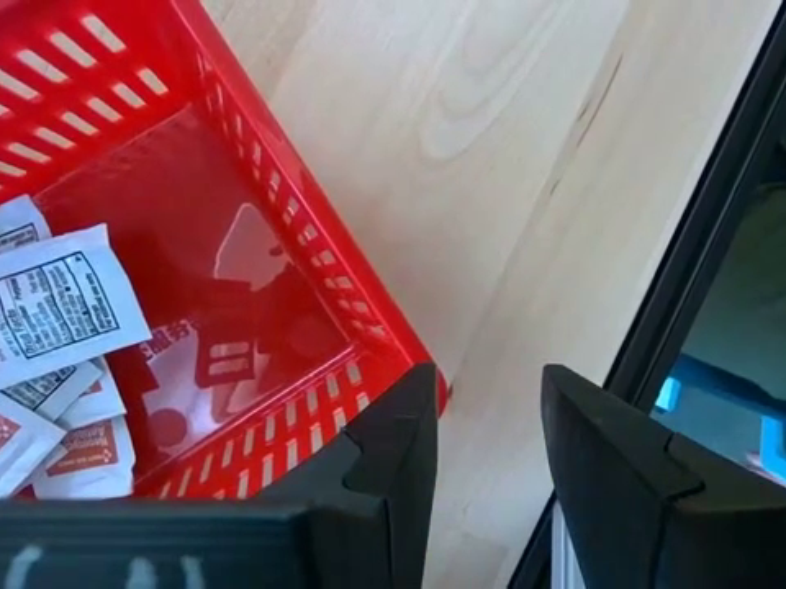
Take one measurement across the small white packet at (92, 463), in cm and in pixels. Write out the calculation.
Real span ≈ 2.9 cm
Opposite edges: (32, 478), (134, 453)
Span in pixels = √((134 − 32)² + (478 − 453)²) = 105 px
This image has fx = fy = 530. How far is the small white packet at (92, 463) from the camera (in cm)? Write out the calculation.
Distance from the camera = focal length × real span ÷ span in pixels = 530 × 2.9 ÷ 105 = 14.6 cm
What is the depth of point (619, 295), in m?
0.19
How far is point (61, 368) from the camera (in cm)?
13.7
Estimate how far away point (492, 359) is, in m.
0.18
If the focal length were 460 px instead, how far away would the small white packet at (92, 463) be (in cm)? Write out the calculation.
Distance from the camera = focal length × real span ÷ span in pixels = 460 × 2.9 ÷ 105 = 12.7 cm
